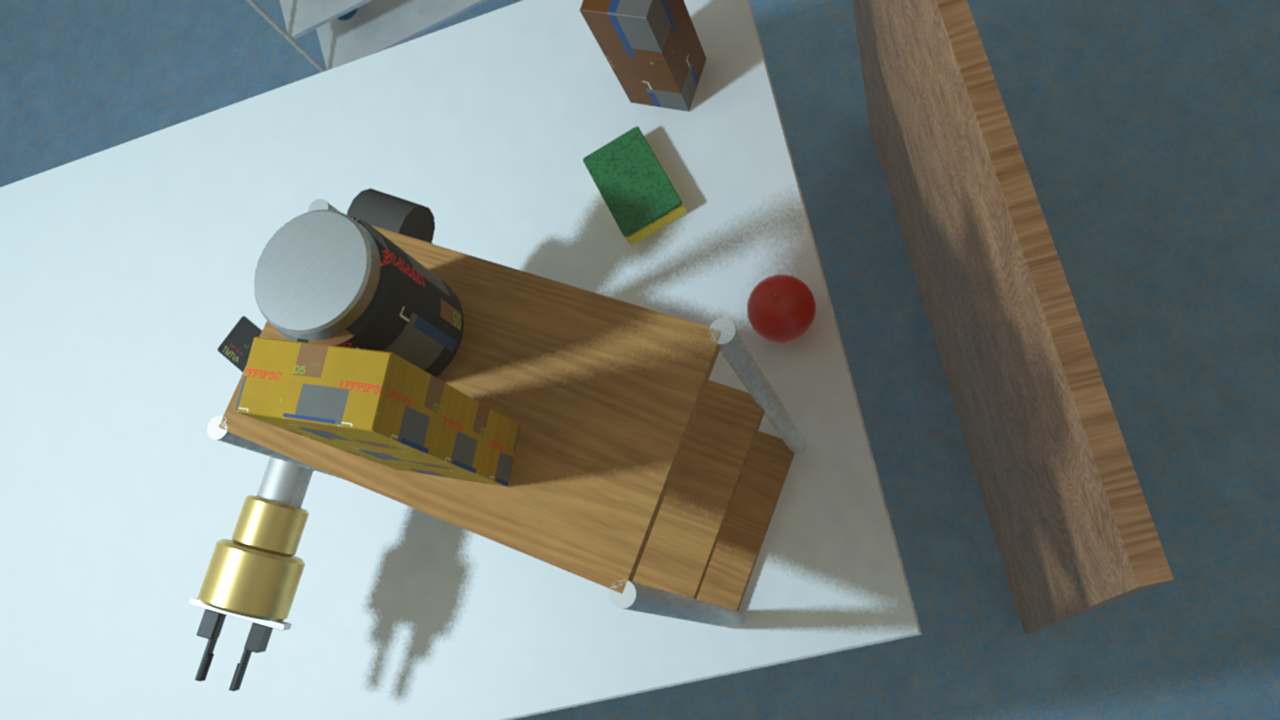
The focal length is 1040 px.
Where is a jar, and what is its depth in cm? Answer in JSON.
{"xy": [356, 291], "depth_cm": 62.3}
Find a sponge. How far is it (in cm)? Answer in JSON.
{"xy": [634, 186], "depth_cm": 115.4}
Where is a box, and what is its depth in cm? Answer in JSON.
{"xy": [649, 49], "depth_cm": 108.0}
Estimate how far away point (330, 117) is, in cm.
133.6
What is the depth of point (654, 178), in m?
1.15
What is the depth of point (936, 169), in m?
1.03
